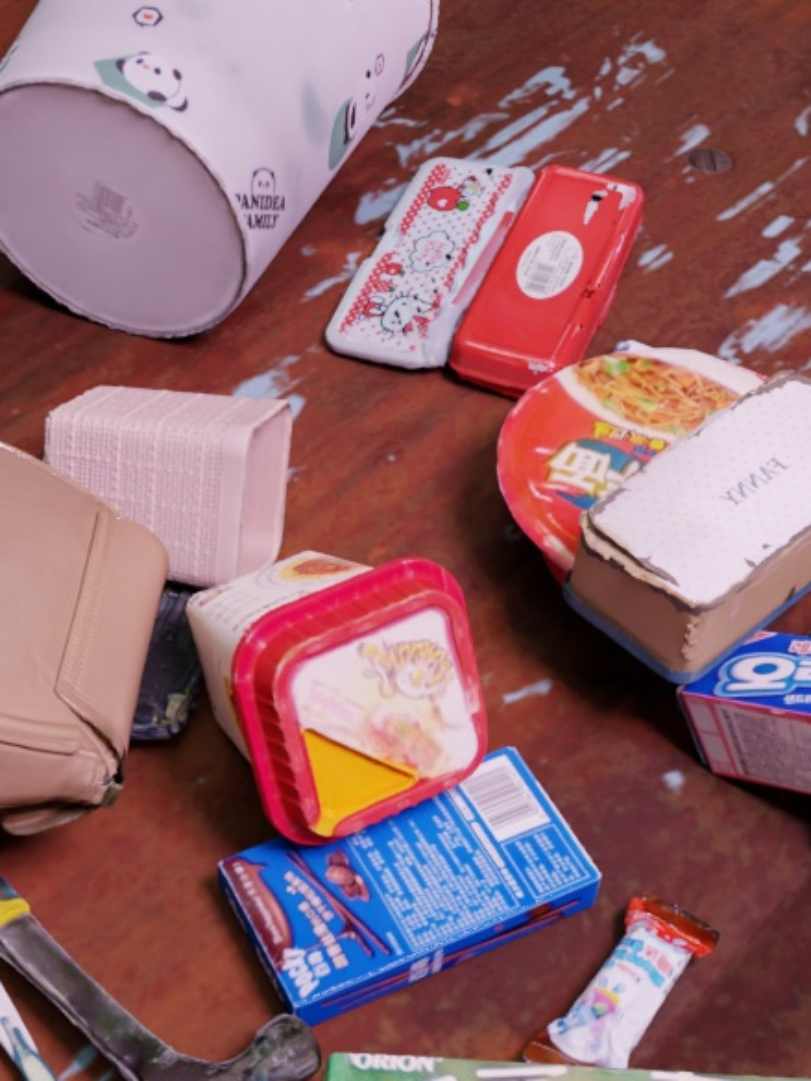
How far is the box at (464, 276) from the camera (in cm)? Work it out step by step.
Edges: (362, 262), (604, 318)
Real span ≈ 15.5 cm
Span in the image = √((604 - 362)² + (318 - 262)²) = 248 px
Focal length ≈ 1700 px
Distance from the camera = focal length × real span / span in the image = 1700 × 15.5 / 248 = 106.2 cm
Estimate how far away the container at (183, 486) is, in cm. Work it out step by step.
Edges: (43, 454), (290, 454)
Real span ≈ 12.9 cm
Span in the image = 290 - 43 = 247 px
Distance from the camera = focal length × real span / span in the image = 1700 × 12.9 / 247 = 88.8 cm
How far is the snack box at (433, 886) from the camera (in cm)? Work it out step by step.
Edges: (256, 947), (563, 816)
Real span ≈ 15.4 cm
Span in the image = √((563 - 256)² + (947 - 816)²) = 334 px
Distance from the camera = focal length × real span / span in the image = 1700 × 15.4 / 334 = 78.4 cm
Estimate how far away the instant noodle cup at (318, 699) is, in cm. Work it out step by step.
Edges: (299, 552), (405, 809)
Real span ≈ 13.1 cm
Span in the image = √((405 - 299)² + (809 - 552)²) = 278 px
Distance from the camera = focal length × real span / span in the image = 1700 × 13.1 / 278 = 80.1 cm
